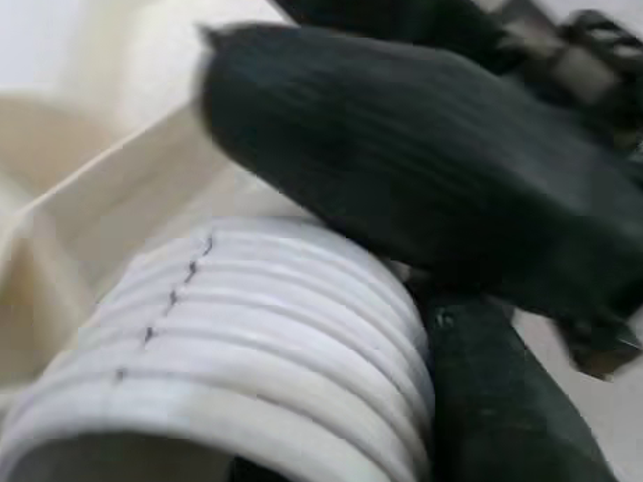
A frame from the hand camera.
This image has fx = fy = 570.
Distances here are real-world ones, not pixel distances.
As the crow flies, the spot at <378, 107> to the spot at <338, 250> is 0.02 m.
As the crow flies, the spot at <257, 49> to the spot at <435, 450> is 0.05 m.
As the crow flies, the spot at <216, 238> to the spot at <288, 254> is 0.01 m.
From the lens, the spot at <216, 238> is about 0.07 m away.
In the depth comparison of the spot at <554, 43> and the spot at <288, 254>, the closer one is the spot at <288, 254>.
From the viewpoint of this photo, the spot at <435, 450> is 0.06 m away.
